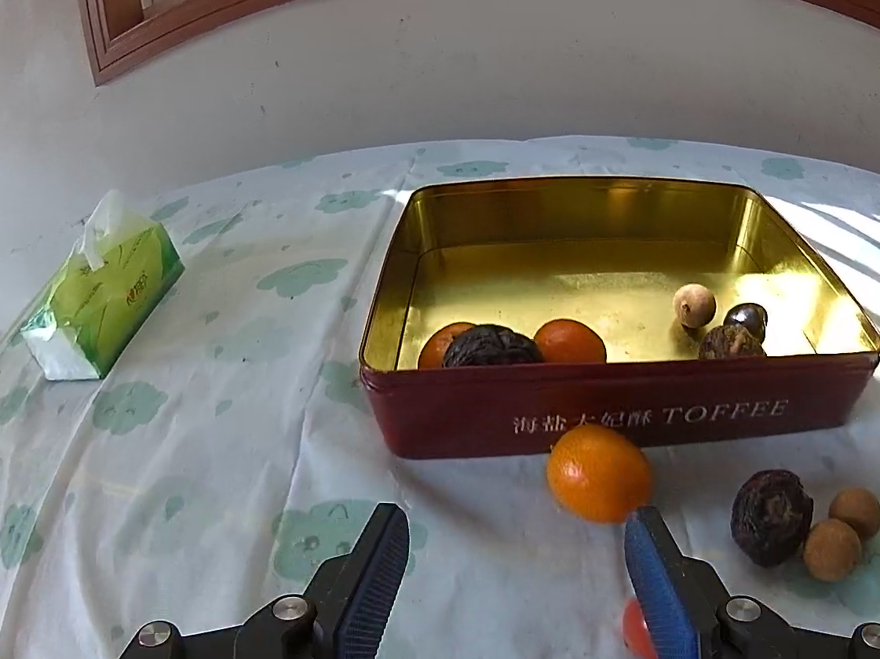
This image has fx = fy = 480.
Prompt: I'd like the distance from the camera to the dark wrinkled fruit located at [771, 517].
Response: 157 millimeters.

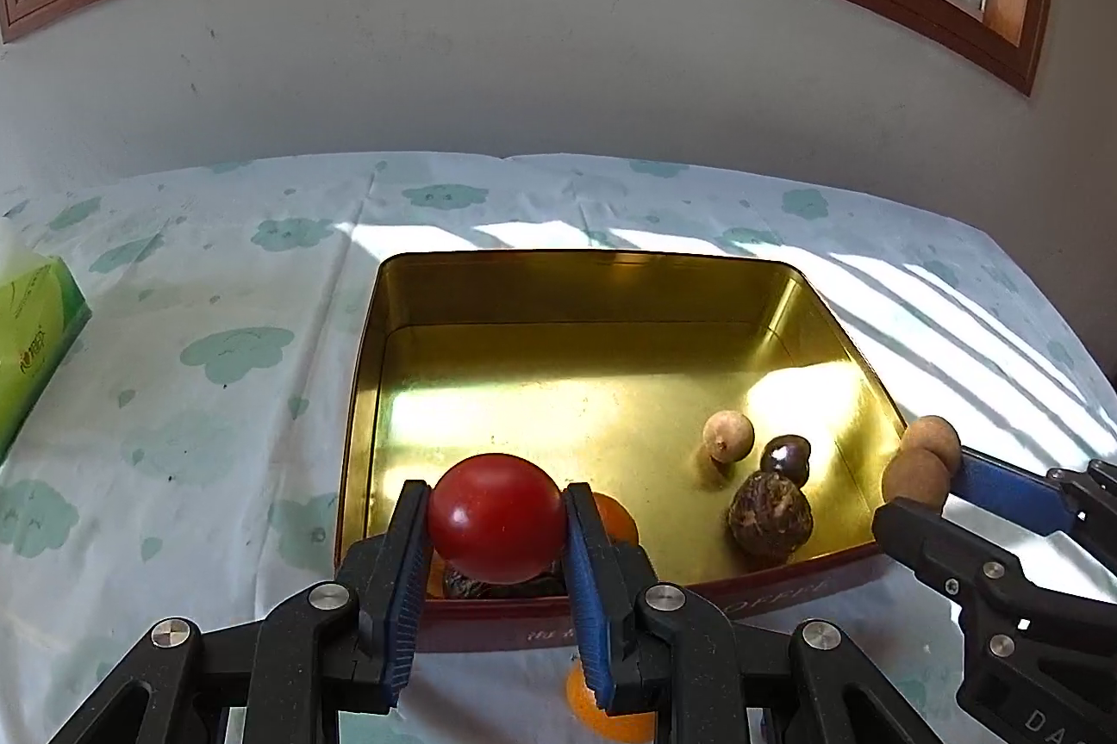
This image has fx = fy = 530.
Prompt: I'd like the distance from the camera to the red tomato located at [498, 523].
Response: 99 millimeters.

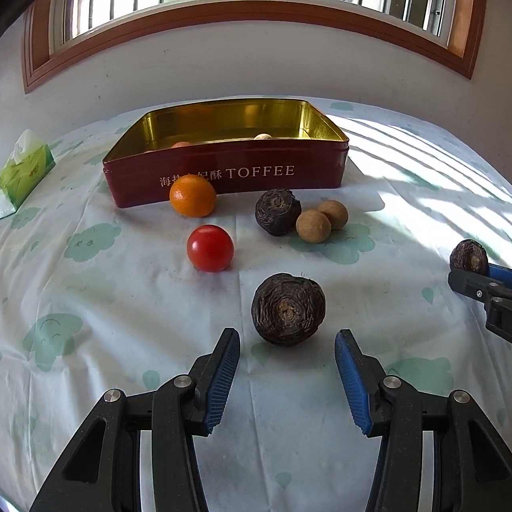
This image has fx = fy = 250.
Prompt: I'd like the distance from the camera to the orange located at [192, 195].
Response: 169 millimeters.

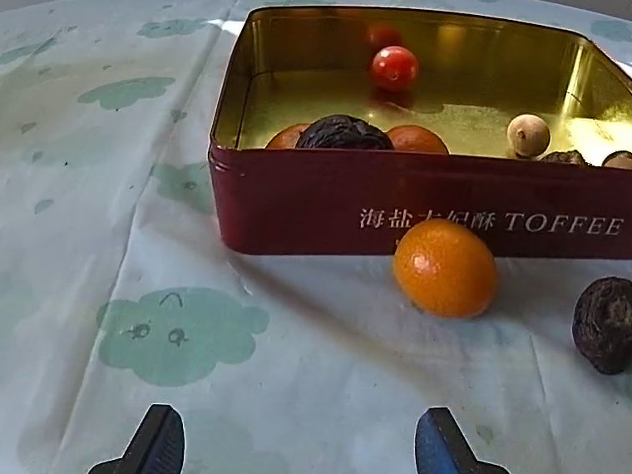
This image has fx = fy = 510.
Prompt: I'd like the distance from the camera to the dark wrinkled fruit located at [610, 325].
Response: 164 millimeters.

